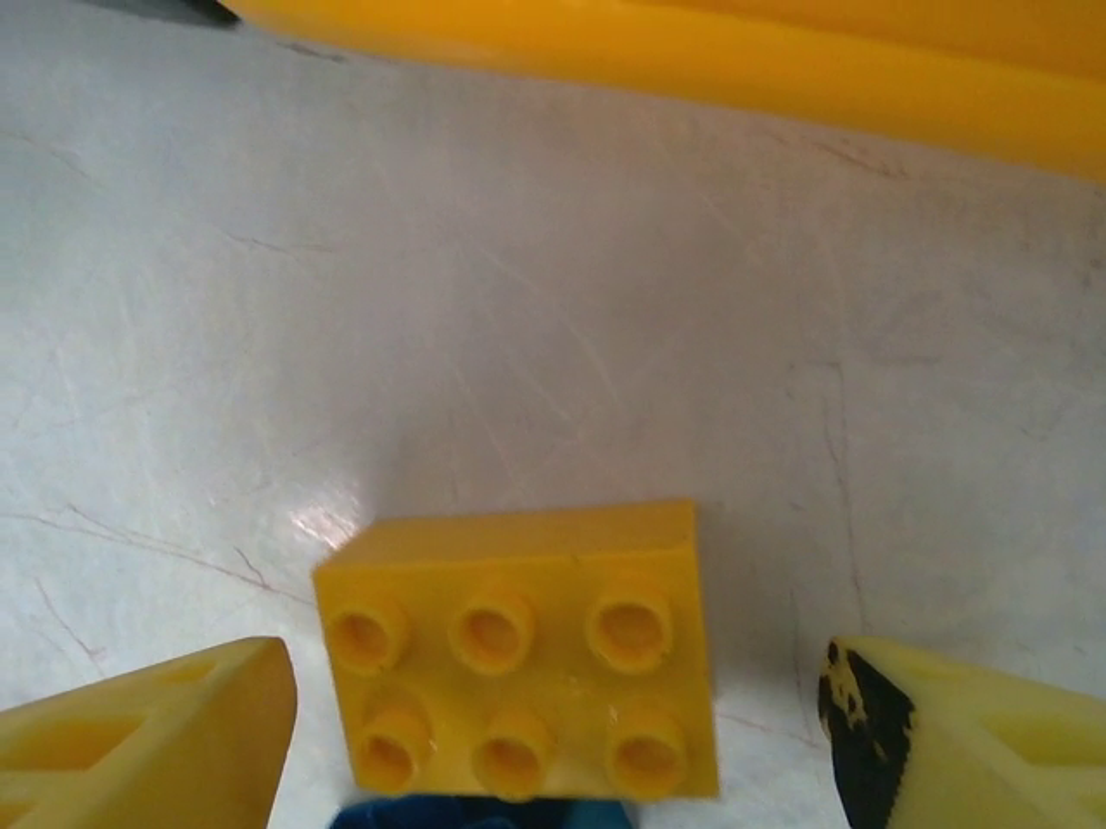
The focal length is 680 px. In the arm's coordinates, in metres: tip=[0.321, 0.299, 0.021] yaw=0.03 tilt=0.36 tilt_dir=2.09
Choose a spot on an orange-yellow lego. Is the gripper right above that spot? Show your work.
Orange-yellow lego: pixel (527, 648)
Spot straight below the gripper: (555, 672)
Offset right in the picture ≈ -0.001 m
Offset up in the picture ≈ 0.010 m
Picture right, in the arm's axes = (cos(yaw), sin(yaw)) = (cos(0.03), sin(0.03)) = (1.000, 0.030)
Picture up, in the arm's axes = (-sin(yaw), cos(yaw)) = (-0.030, 1.000)
Move = offset right × picture right + offset up × picture up = -0.001 × (1.000, 0.030) + 0.010 × (-0.030, 1.000) = (-0.001, 0.010) m
New position = tip + move = (0.321, 0.299) + (-0.001, 0.010) = (0.320, 0.309) m
Length of the move = √((-0.001)² + 0.010²) = 0.010 m
Lined up (within 0.02 m)? 0.010 < 0.02, so yes
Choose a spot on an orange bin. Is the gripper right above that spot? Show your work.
Orange bin: pixel (692, 61)
Spot straight below the gripper: (555, 672)
Offset right in the picture ≈ 0.016 m
Offset up in the picture ≈ 0.068 m
Picture right, in the arm's axes = (cos(yaw), sin(yaw)) = (cos(0.03), sin(0.03)) = (1.000, 0.030)
Picture up, in the arm's axes = (-sin(yaw), cos(yaw)) = (-0.030, 1.000)
Move = offset right × picture right + offset up × picture up = 0.016 × (1.000, 0.030) + 0.068 × (-0.030, 1.000) = (0.014, 0.068) m
New position = tip + move = (0.321, 0.299) + (0.014, 0.068) = (0.335, 0.367) m
Length of the move = √(0.014² + 0.068²) = 0.069 m
Lined up (within 0.02 m)? 0.069 ≥ 0.02, so no
